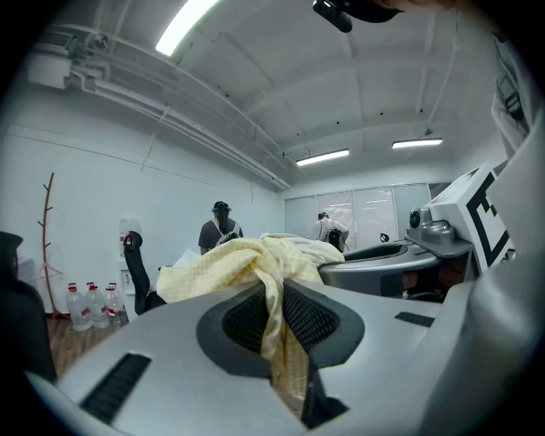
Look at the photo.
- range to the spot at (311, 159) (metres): 2.56
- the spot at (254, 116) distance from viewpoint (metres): 2.36
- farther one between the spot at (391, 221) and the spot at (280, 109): spot at (391, 221)
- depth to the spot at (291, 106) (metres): 2.09
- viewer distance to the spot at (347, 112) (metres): 2.07
